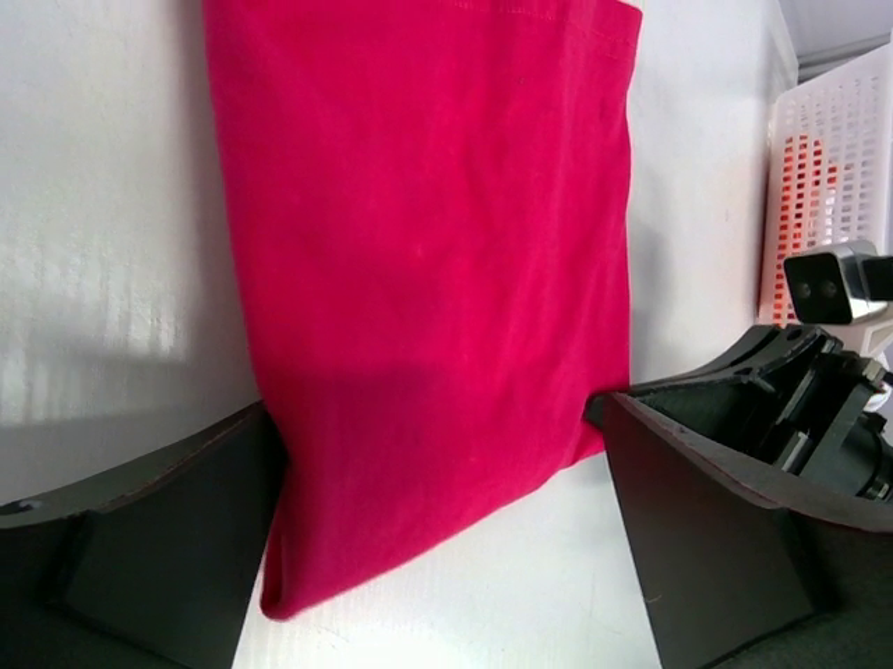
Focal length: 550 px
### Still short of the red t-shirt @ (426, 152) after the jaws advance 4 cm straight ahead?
yes

